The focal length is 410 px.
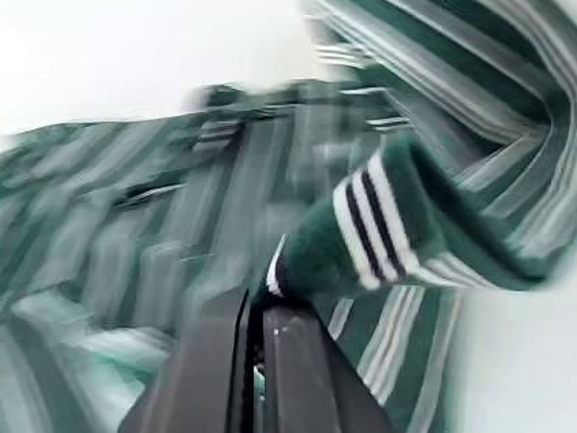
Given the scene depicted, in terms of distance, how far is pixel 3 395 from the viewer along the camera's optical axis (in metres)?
0.16

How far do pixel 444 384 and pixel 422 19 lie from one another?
15.4 cm

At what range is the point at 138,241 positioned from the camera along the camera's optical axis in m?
0.23

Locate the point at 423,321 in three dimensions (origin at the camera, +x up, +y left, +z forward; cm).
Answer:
(-4.3, -5.5, 16.7)

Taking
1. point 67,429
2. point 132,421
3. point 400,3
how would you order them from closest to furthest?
point 132,421
point 67,429
point 400,3

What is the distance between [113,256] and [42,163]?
0.14 meters

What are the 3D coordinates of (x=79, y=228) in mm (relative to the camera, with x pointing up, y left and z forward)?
(-8, 127, 249)

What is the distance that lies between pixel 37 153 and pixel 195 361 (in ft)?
1.08

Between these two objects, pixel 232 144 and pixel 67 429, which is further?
pixel 232 144

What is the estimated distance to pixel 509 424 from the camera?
144mm

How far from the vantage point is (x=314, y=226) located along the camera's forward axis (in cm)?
7.7

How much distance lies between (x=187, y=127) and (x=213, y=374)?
0.911 ft

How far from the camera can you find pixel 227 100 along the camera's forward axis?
1.099 ft

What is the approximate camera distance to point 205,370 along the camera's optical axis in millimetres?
60

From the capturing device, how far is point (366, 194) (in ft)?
0.24

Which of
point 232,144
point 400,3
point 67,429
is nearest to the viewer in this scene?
point 67,429

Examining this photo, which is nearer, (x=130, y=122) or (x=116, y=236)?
(x=116, y=236)

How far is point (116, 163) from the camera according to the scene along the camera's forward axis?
0.30 m

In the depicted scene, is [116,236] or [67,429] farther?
[116,236]

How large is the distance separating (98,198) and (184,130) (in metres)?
0.08

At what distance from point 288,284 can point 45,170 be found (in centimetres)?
29.3

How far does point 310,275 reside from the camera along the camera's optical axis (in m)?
0.08

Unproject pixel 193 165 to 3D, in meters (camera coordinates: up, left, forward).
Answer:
(0.033, 0.063, 0.277)
